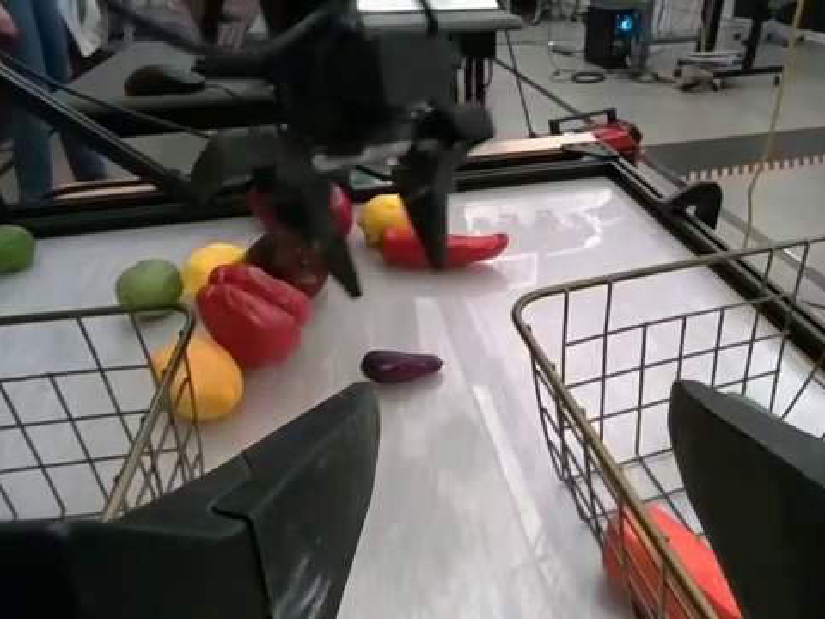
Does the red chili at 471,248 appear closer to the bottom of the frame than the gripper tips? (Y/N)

N.

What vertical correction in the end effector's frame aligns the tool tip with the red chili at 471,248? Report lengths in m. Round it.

Down: 0.07 m.

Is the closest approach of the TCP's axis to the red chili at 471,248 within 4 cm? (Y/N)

N.

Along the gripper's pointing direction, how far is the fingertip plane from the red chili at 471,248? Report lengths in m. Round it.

0.42 m.

